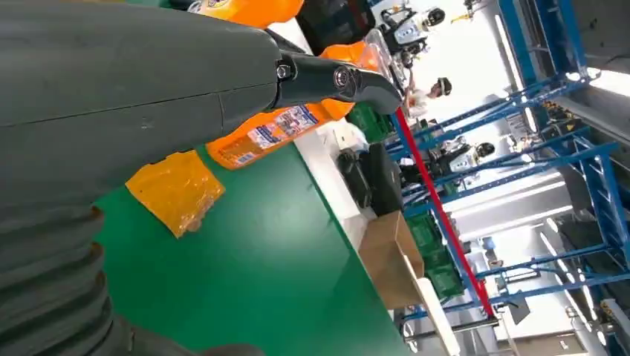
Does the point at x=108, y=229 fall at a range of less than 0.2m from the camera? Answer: No.
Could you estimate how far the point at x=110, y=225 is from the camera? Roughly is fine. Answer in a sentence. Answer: The point at x=110, y=225 has a depth from the camera of 0.34m.
